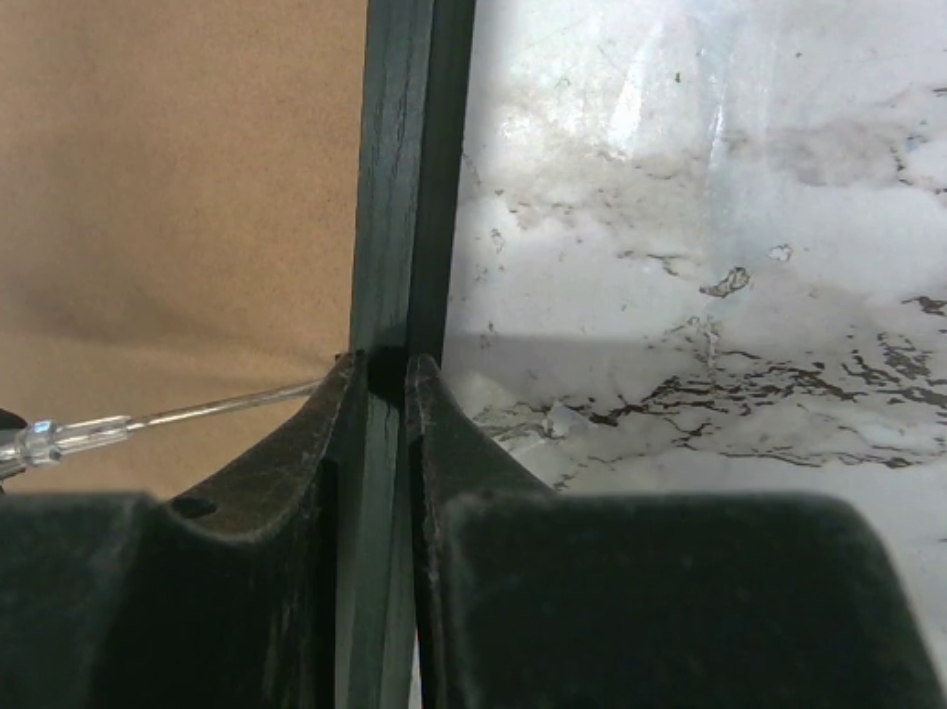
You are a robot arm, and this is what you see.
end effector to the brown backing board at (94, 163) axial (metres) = 0.071
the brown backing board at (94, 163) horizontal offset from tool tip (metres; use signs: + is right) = -0.084
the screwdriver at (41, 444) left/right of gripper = left
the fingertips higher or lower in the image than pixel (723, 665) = higher
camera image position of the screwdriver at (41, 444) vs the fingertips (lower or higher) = lower
